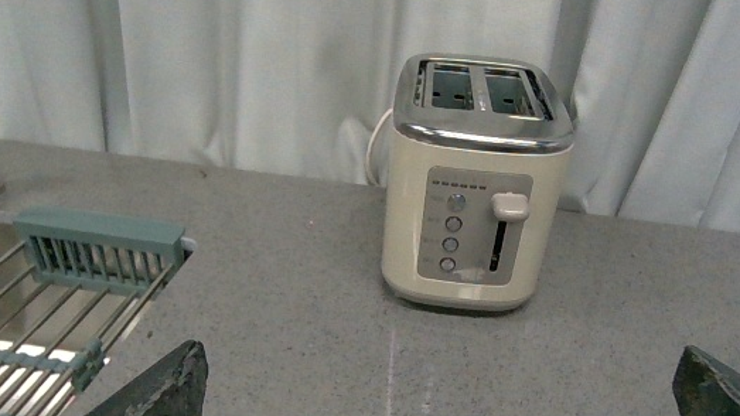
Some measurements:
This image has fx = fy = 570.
Input: gripper pushed 200 mm where it points... still short of the toaster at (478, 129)? True or false?
Output: True.
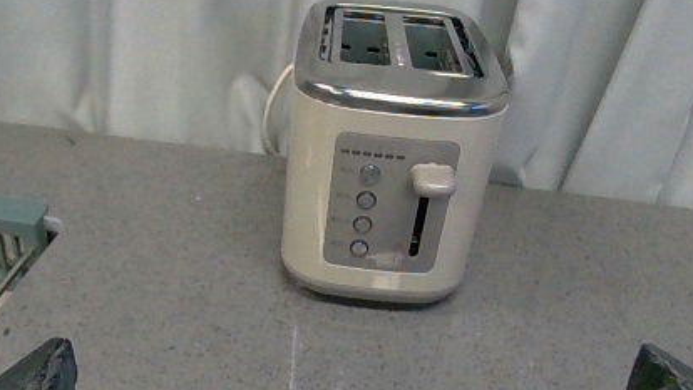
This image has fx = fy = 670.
Input: gripper pushed 200 mm where it points... still short of the toaster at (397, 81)? True or false?
Output: True.
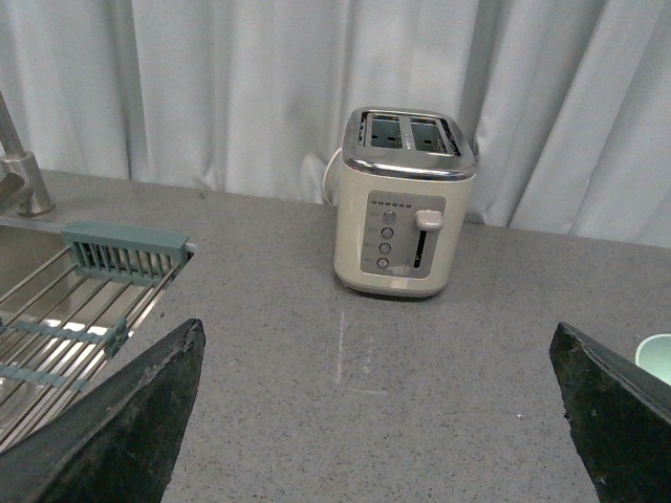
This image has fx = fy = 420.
Input: gripper pushed 630 mm where it points... still short of the toaster? True or false?
Output: False.
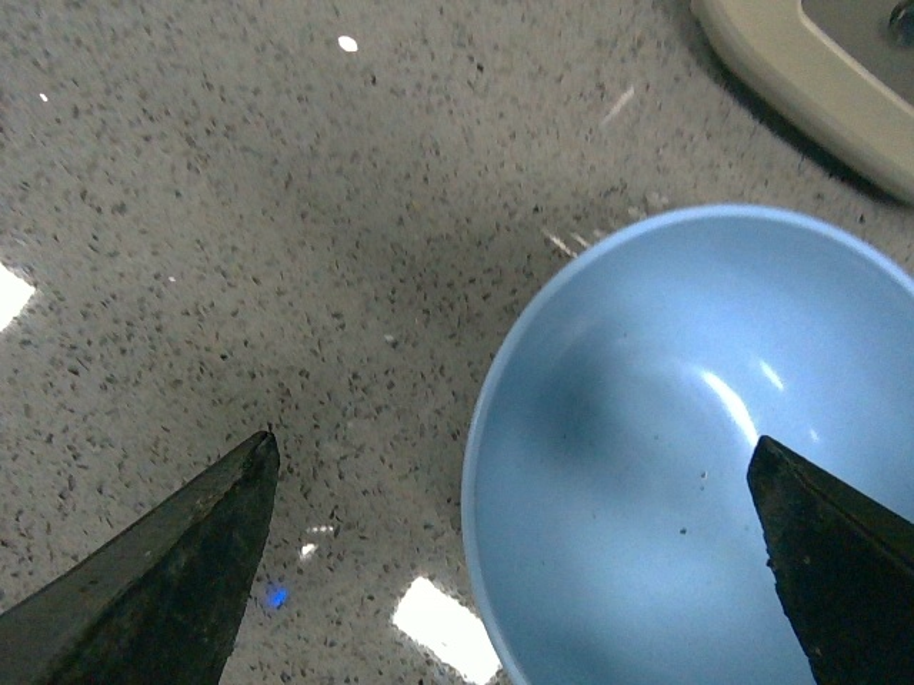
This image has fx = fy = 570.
Input: gripper pushed 54 mm where it points... still short of the blue bowl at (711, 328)? True or false?
Output: True.
